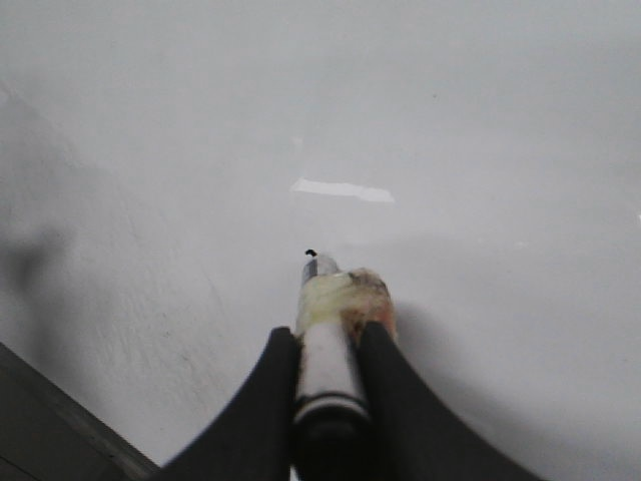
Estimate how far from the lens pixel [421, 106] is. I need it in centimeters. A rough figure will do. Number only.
18

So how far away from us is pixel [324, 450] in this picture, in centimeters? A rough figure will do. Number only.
8

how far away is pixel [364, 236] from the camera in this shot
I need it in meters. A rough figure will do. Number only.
0.20

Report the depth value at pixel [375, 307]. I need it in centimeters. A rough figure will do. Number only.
12

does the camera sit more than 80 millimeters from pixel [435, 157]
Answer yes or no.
yes

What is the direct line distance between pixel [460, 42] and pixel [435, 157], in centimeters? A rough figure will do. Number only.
4

